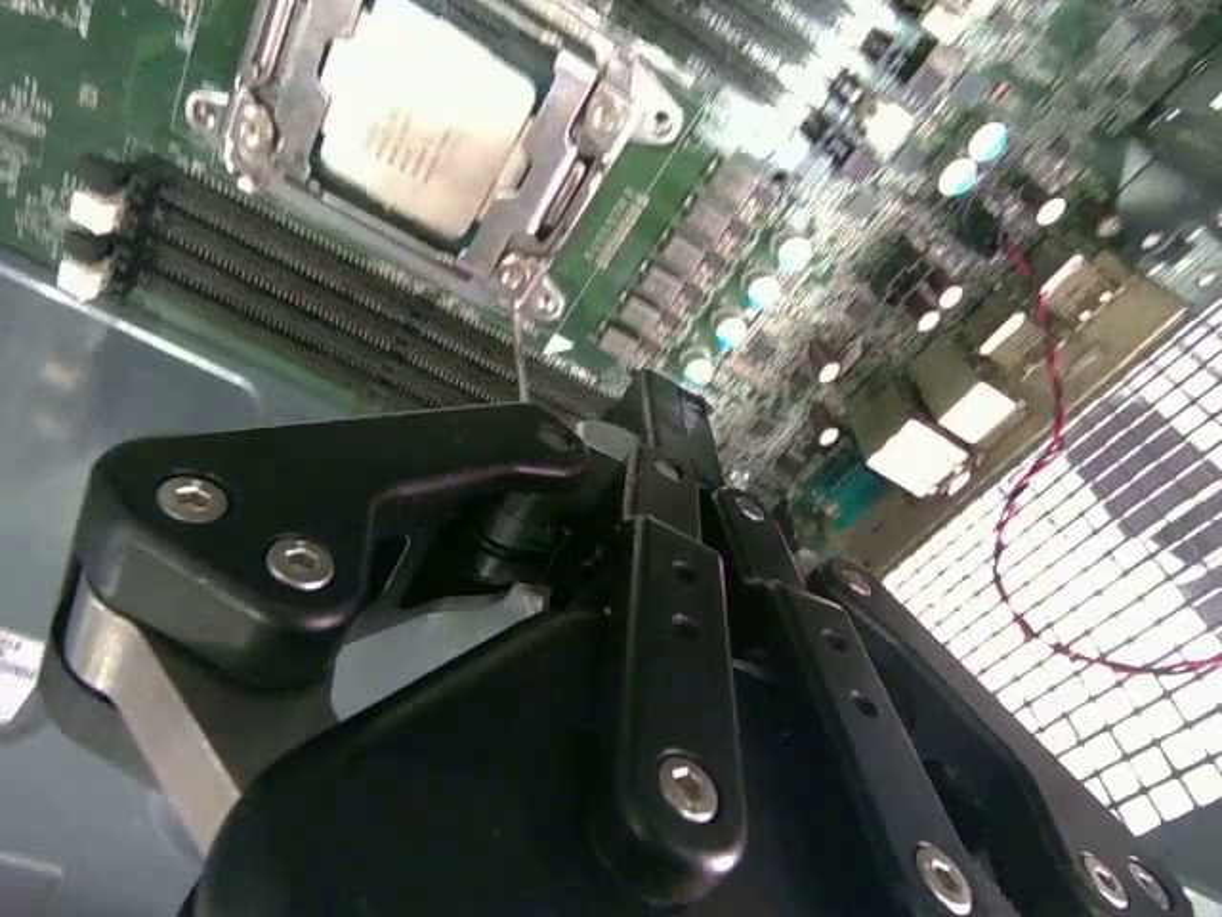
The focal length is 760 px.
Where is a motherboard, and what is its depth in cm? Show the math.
Position in the image: (808, 209)
Opposite edges: (52, 271), (1188, 271)
Apparent size = 1188 - 52 = 1136 px
Physical size: about 27.5 cm
Depth = focal length * physical size / apparent size = 760 * 27.5 / 1136 = 18.4 cm
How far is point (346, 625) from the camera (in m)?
0.07
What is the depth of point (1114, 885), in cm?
7.7
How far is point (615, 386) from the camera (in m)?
0.23
